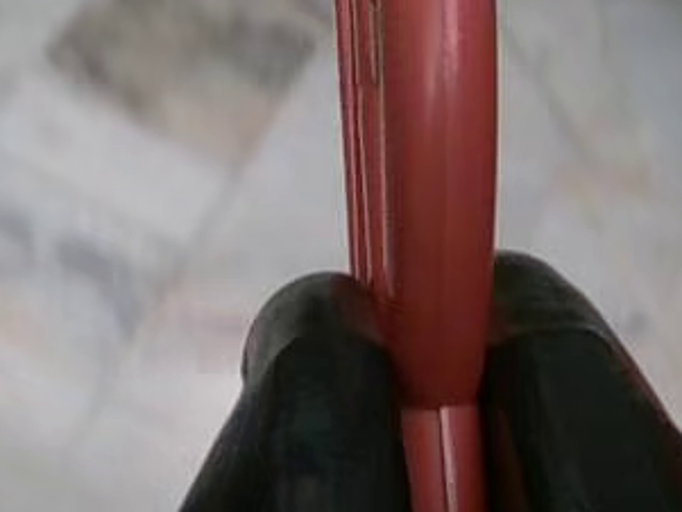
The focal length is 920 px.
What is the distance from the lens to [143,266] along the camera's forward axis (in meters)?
0.907

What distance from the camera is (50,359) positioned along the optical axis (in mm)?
841

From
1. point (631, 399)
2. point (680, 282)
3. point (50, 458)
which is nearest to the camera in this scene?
point (631, 399)

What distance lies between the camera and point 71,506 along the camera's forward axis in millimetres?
761

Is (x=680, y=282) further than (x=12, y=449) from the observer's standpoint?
Yes

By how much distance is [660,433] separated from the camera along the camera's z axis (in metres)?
0.064

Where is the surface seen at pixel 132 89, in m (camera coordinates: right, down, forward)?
(-0.239, -0.190, 1.055)

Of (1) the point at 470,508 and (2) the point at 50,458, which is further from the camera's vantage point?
(2) the point at 50,458

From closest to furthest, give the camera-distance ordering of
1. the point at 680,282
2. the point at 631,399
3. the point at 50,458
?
the point at 631,399 → the point at 50,458 → the point at 680,282

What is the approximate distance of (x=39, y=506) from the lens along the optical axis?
75.9 cm

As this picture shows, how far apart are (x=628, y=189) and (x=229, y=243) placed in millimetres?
423

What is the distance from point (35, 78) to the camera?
106.2 centimetres

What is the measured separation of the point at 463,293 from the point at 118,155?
962mm

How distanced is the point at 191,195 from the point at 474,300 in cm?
91.0

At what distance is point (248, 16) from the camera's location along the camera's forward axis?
44.84 inches

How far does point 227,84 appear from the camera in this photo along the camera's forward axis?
106.6 cm

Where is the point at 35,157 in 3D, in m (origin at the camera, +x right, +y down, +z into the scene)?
(-0.332, -0.107, 0.986)

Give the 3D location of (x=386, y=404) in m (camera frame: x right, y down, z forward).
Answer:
(0.003, 0.011, 0.067)

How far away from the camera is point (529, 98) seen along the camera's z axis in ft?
3.538

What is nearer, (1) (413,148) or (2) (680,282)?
(1) (413,148)

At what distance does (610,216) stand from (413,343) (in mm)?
950

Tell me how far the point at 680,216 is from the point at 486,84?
0.977 metres

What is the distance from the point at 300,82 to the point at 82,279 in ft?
1.153
